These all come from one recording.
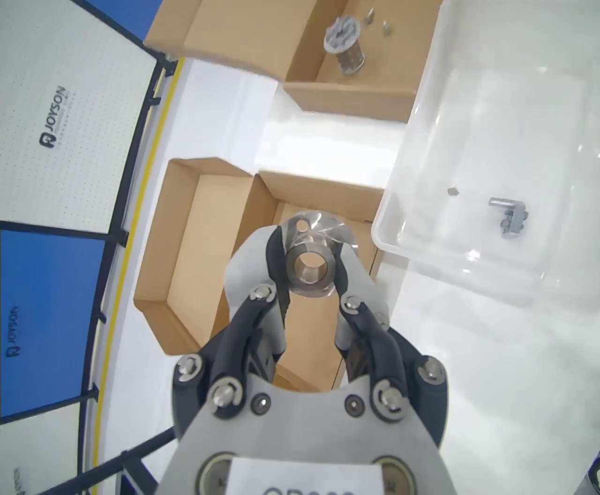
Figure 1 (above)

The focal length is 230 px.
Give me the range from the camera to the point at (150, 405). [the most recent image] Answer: 1.322 m
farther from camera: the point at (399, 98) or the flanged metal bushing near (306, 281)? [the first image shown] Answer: the point at (399, 98)
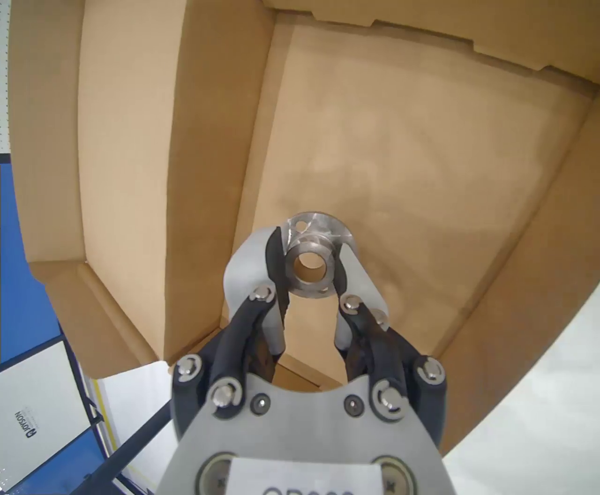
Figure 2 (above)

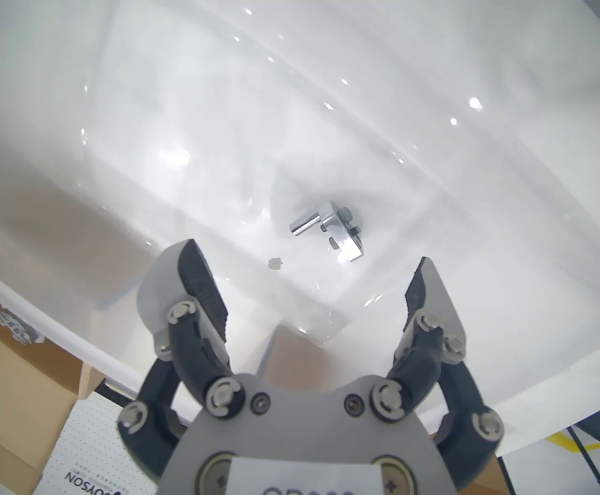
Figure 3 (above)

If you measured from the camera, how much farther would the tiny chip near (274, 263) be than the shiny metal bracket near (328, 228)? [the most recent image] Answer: 0.039 m
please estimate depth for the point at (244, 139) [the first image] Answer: 1.198 m
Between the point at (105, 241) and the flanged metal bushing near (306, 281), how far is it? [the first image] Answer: 1.819 m
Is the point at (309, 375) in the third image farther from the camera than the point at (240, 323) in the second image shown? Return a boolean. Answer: true
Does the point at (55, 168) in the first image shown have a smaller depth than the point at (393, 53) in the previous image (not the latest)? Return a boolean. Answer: false
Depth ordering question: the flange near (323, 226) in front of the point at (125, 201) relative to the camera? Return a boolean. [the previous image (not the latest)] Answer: true
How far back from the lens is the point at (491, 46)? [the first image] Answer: 0.259 m
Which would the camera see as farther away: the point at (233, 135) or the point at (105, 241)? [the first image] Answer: the point at (105, 241)
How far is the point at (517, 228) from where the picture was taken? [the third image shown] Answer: 0.138 m
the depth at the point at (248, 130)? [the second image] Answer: 0.159 m
